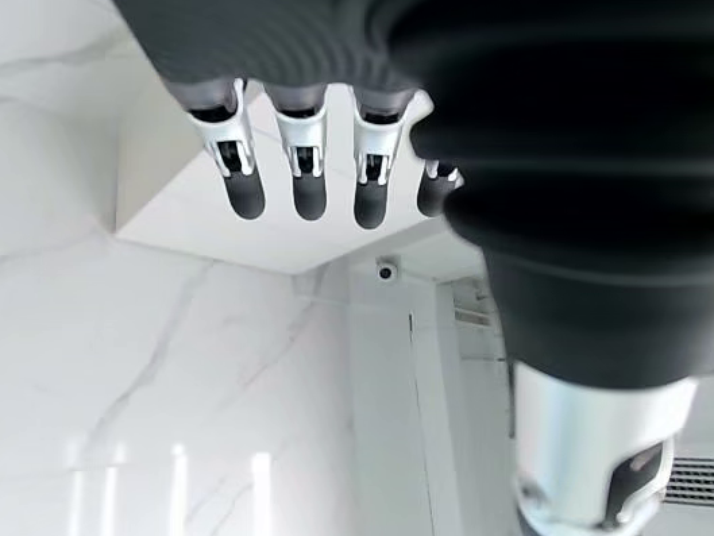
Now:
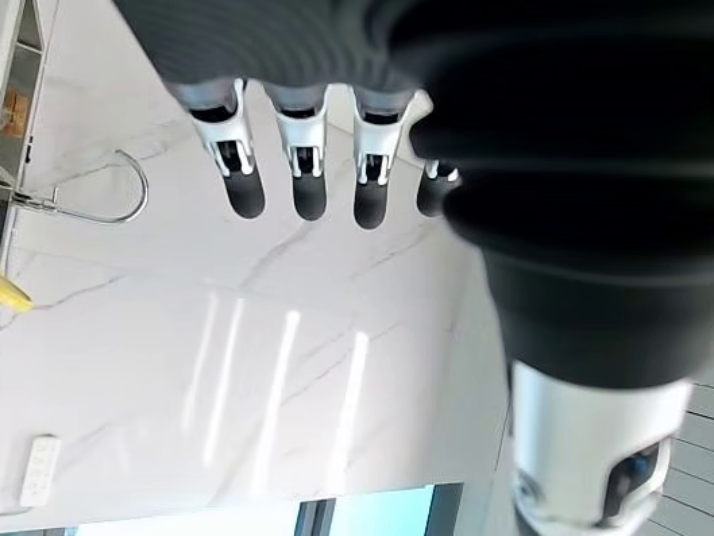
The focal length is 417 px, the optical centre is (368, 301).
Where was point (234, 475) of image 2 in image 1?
out of view
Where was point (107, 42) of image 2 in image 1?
out of view
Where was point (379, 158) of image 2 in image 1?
on the gripper
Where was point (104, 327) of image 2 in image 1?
out of view
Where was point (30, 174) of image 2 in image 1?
out of view
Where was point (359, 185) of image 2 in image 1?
on the gripper
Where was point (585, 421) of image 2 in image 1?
on the gripper
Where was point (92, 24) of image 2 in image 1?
out of view
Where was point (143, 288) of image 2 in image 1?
out of view
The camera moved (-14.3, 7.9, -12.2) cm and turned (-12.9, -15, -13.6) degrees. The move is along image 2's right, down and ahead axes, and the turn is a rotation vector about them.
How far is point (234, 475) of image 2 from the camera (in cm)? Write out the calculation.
In image 1: out of view, so can't triangulate
Depth by eye ≈ 145.2 cm
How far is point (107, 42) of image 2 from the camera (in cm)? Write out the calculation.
In image 1: out of view, so can't triangulate
Depth by eye ≈ 109.2 cm
